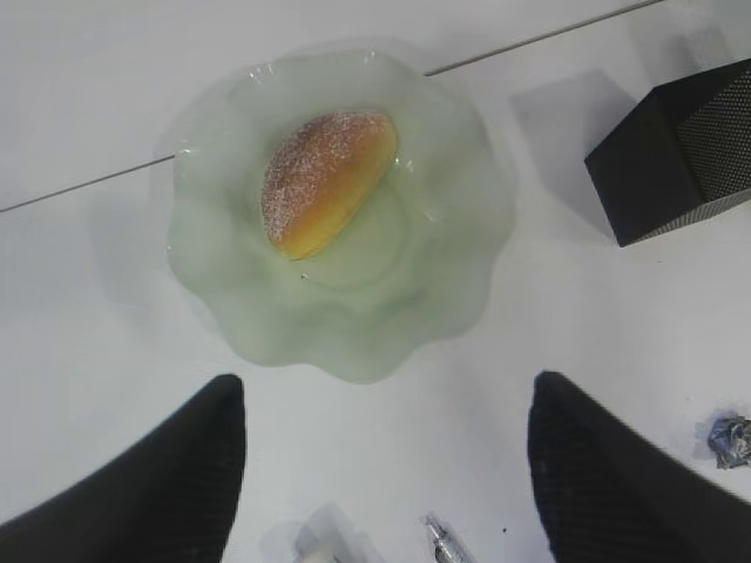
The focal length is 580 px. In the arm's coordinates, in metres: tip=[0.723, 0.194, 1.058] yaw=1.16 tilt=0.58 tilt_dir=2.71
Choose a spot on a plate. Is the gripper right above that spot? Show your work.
Plate: pixel (400, 282)
Where the gripper would land: (373, 393)
Error right in the image: about 0.019 m
Error up in the image: about 0.077 m
Image right, in the arm's axes = (cos(yaw), sin(yaw)) = (cos(1.16), sin(1.16)) = (0.399, 0.917)
Image up, in the arm's axes = (-sin(yaw), cos(yaw)) = (-0.917, 0.399)
Move = error right * image right + error up * image up = 0.019 * (0.399, 0.917) + 0.077 * (-0.917, 0.399) = (-0.063, 0.048) m
Goal = tip + move = (0.723, 0.194) + (-0.063, 0.048) = (0.660, 0.242) m
Length of the move = sqrt((-0.063)^2 + 0.048^2) = 0.079 m
Lined up (within 0.02 m)? 0.079 >= 0.02, so no
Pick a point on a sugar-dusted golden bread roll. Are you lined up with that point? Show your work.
Sugar-dusted golden bread roll: pixel (326, 169)
Where the gripper would land: (373, 393)
Error right in the image: about -0.031 m
Error up in the image: about 0.136 m
Image right, in the arm's axes = (cos(yaw), sin(yaw)) = (cos(1.16), sin(1.16)) = (0.399, 0.917)
Image up, in the arm's axes = (-sin(yaw), cos(yaw)) = (-0.917, 0.399)
Move = error right * image right + error up * image up = -0.031 * (0.399, 0.917) + 0.136 * (-0.917, 0.399) = (-0.137, 0.026) m
Goal = tip + move = (0.723, 0.194) + (-0.137, 0.026) = (0.586, 0.220) m
Length of the move = sqrt((-0.137)^2 + 0.026^2) = 0.139 m
Lined up (within 0.02 m)? 0.139 >= 0.02, so no
